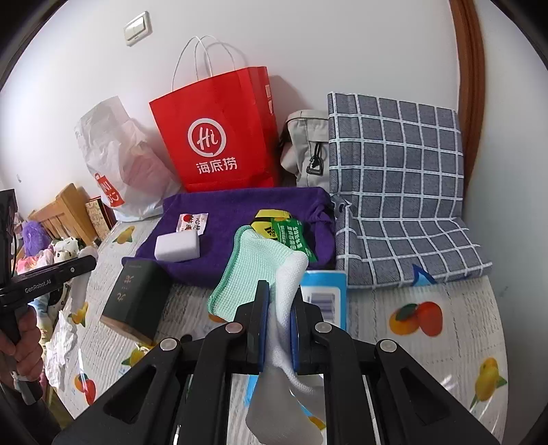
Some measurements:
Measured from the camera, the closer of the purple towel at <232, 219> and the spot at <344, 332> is the spot at <344, 332>.
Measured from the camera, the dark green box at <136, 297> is 23.5 cm away.
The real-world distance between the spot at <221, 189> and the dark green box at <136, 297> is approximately 29.4 cm.
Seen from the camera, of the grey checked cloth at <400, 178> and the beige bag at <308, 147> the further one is the beige bag.
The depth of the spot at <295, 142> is 37.2 cm.
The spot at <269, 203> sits 41.3 cm from the camera.
